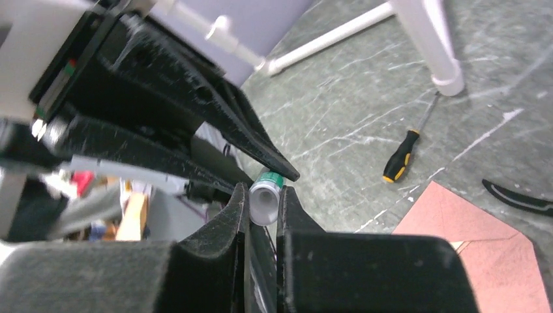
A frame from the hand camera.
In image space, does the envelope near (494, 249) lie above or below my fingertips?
below
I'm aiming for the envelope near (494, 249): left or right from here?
right
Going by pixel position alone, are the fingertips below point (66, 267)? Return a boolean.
false
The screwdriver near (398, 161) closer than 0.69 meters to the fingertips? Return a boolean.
true
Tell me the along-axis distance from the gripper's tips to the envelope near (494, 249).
4.7 centimeters
